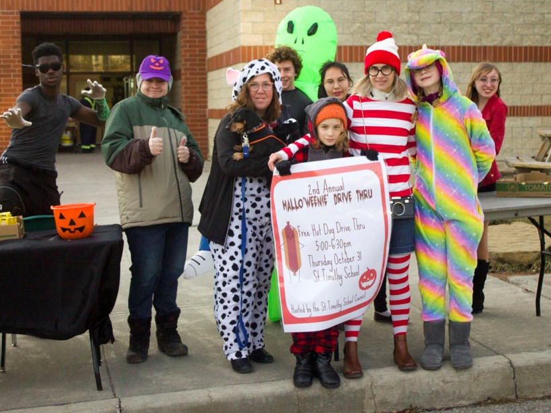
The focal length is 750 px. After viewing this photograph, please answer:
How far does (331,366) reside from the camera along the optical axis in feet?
15.1

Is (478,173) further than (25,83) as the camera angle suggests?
No

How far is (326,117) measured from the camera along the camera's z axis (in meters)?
4.20

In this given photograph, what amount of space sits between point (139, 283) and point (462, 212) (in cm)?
202

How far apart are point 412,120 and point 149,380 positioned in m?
2.19

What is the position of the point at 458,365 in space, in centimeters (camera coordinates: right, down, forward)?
(110, 95, 451)

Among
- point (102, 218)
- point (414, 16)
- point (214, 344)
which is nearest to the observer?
point (214, 344)

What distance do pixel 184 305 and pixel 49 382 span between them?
1.78m

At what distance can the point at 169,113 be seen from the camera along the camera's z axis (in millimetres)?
4864

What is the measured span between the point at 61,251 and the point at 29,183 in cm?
116

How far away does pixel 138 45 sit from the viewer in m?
20.4

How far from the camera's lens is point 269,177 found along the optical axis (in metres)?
4.47

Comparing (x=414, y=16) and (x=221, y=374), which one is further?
(x=414, y=16)

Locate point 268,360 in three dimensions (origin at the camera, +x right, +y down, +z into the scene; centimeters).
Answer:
(-4, 96, 470)

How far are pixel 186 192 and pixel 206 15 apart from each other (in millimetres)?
11895

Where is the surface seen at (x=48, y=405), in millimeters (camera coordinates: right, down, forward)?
(-1236, 1082, 4106)

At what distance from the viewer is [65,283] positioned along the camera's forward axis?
13.7 feet

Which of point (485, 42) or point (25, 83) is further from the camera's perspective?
point (25, 83)

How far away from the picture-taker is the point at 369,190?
430 cm

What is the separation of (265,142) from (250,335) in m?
1.23

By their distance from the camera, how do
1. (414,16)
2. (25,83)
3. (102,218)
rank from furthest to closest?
(25,83), (414,16), (102,218)

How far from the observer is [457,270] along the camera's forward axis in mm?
4500

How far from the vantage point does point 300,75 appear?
6.05 meters
